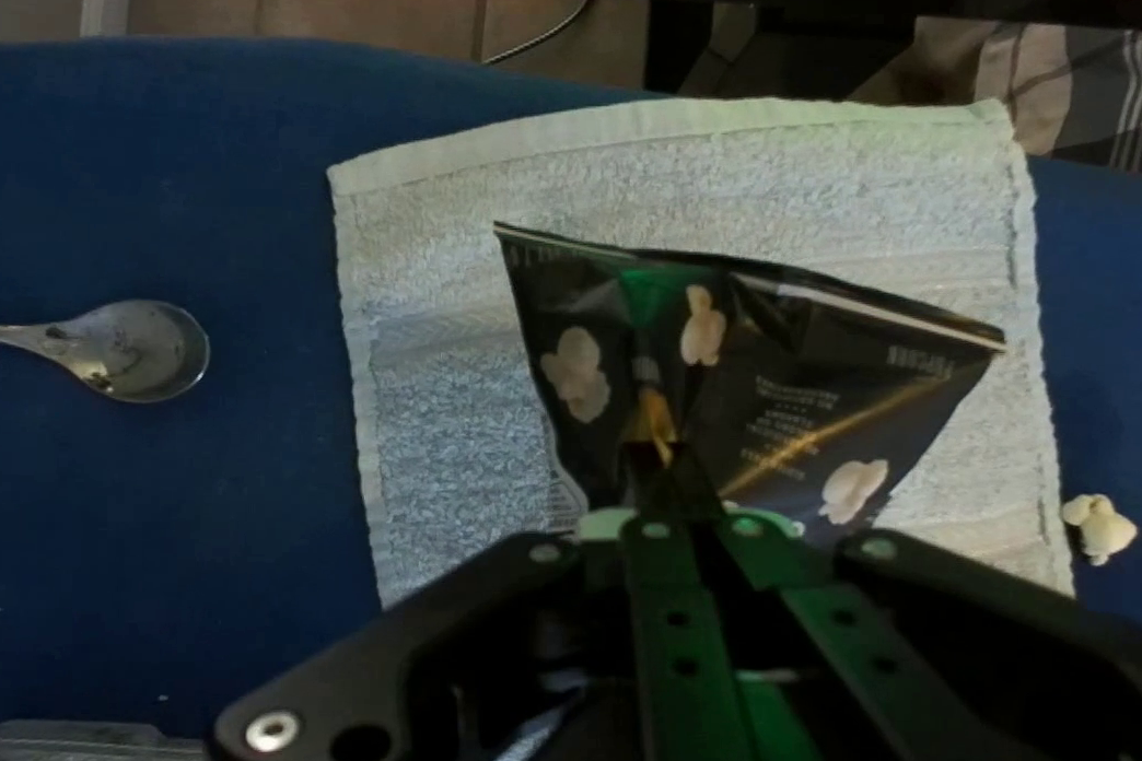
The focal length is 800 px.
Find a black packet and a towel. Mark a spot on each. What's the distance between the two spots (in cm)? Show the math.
Black packet: at (759, 361), depth ≈ 15.9 cm
Towel: at (876, 195), depth ≈ 26.8 cm
Gap across the image ≈ 9.4 cm
Depth gap = 26.8 - 15.9 = 10.9 cm
Distance = √(gap across the image² + depth gap²) = √(9.4² + 10.9²) = 14.4 cm
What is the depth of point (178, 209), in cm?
26.2
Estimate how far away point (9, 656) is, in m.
0.26
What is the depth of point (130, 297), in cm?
26.1
